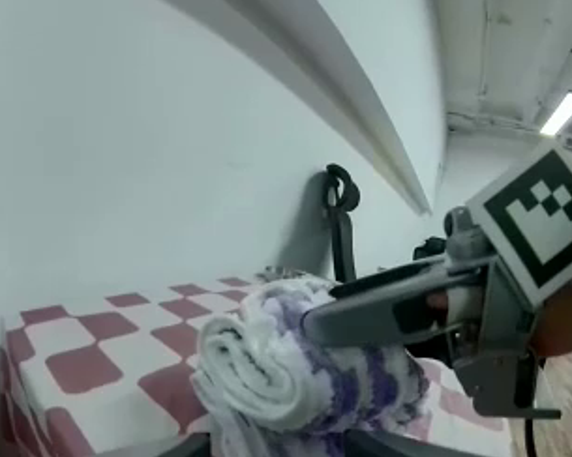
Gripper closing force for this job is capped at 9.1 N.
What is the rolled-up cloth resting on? The rolled cloth is on a surface with a reddish-and-white checked covering.
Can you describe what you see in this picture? A gripper is beside a rolled purple-and-white towel on a checked surface, with a pale wall behind and a square black-and-white marker on the right.
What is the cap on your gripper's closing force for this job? 9.1 N
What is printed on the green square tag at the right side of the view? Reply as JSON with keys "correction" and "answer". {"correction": "The square tag is black and white, not green.", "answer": "A blocky black-and-white marker pattern"}
In three-dimensional space, how far apart are point <529, 364> and the towel at <293, 379> in cm? about 14.4 cm
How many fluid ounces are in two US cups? 16 fluid ounces
